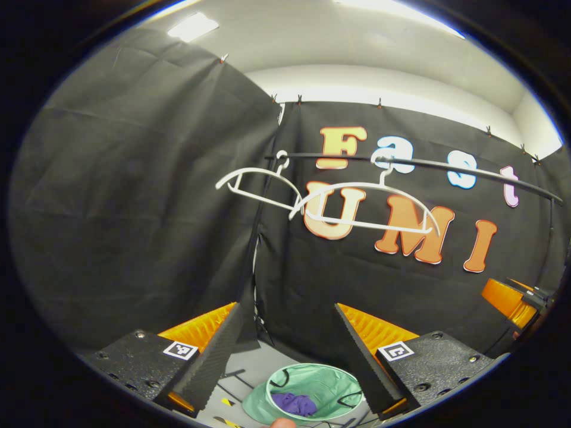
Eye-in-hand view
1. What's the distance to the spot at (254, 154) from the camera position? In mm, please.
1048 millimeters, roughly.
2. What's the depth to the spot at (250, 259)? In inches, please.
It's 41.4 inches away.
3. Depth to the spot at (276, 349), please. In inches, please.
It's 39.4 inches away.
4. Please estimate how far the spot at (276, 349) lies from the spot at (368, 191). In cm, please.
approx 129.7 centimeters
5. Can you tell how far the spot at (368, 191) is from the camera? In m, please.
Depth: 0.877 meters.
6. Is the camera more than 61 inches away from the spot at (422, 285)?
No
